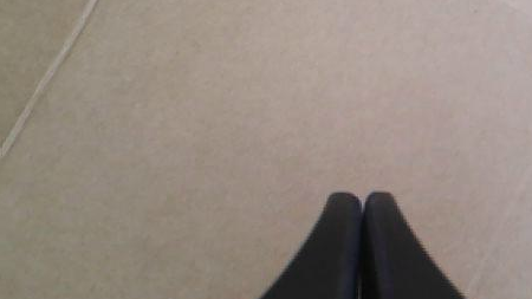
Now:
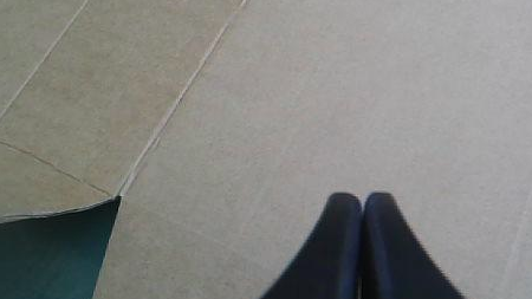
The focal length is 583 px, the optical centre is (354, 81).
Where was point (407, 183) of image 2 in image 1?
out of view
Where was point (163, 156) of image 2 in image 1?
out of view
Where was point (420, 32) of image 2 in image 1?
hidden
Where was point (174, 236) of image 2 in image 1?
out of view
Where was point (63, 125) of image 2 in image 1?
out of view
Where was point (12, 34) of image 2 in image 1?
out of view
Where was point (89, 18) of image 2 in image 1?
out of view
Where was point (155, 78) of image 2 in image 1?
out of view
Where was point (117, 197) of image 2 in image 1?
out of view
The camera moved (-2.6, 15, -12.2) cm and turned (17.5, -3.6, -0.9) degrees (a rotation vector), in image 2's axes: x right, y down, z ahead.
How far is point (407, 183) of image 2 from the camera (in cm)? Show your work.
Match in image 1: out of view, so can't triangulate
Depth by eye ≈ 28.0 cm
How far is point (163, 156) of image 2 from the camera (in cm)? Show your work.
Match in image 1: out of view, so can't triangulate
Depth by eye ≈ 30.1 cm
